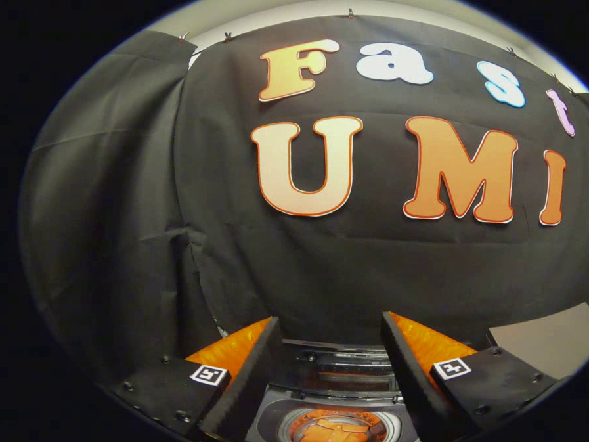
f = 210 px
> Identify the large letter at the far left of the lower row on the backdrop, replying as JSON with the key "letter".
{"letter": "U"}
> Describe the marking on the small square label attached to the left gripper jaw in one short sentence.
It is a black-and-white square marker resembling a fiducial tag.
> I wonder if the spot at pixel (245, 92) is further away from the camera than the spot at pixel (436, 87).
yes
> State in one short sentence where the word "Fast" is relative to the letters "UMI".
The word "Fast" is above the letters "UMI".
